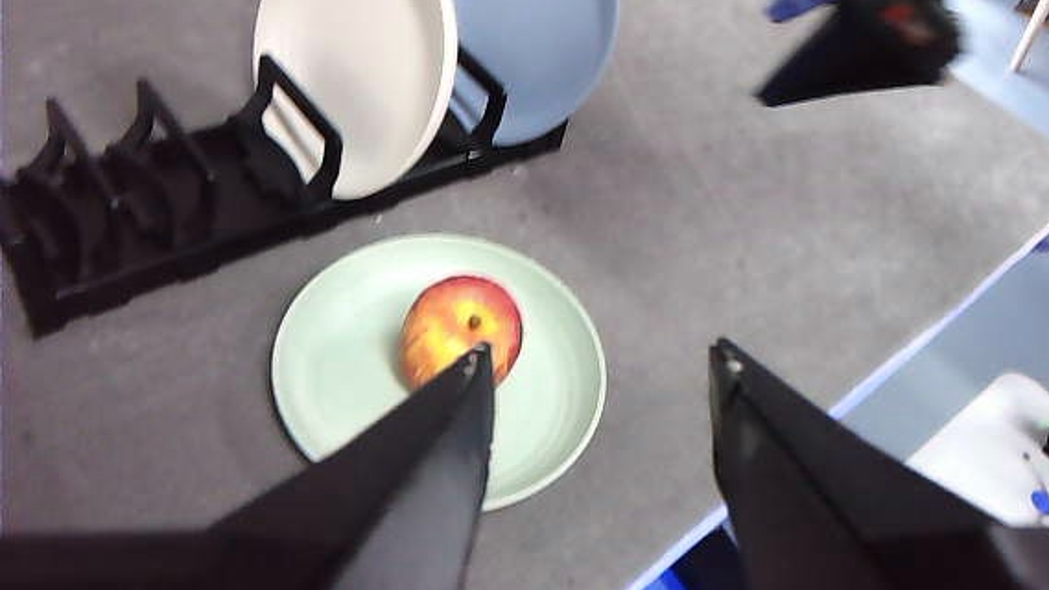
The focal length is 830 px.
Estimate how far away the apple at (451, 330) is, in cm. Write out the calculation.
Real size ≈ 7.3 cm
Edges: (400, 333), (521, 328)
Size in pixels = √((521 - 400)² + (333 - 328)²) = 121 px
Distance from the camera = focal length · real size / size in pixels = 830 · 7.3 / 121 = 50.1 cm
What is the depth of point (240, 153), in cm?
61.3
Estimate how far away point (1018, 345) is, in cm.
196.9
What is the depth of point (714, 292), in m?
0.647
